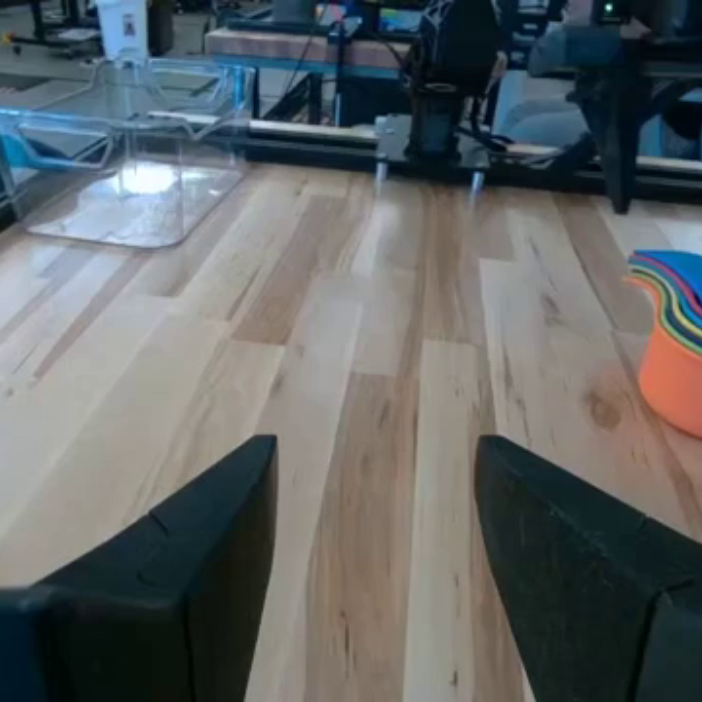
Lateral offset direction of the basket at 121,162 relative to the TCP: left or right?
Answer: Confirmed: left.
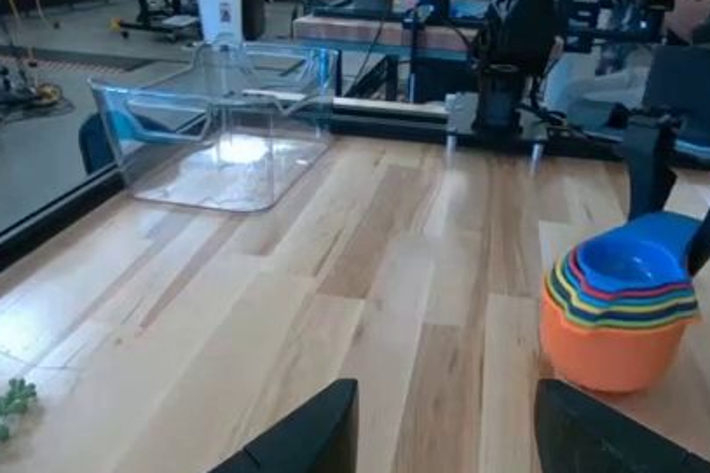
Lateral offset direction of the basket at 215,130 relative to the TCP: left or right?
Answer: Confirmed: left.
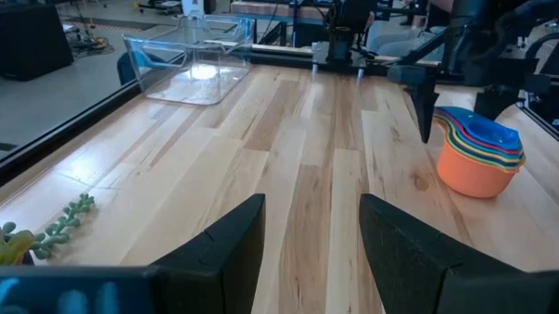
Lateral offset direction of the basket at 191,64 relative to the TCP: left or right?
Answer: Confirmed: left.
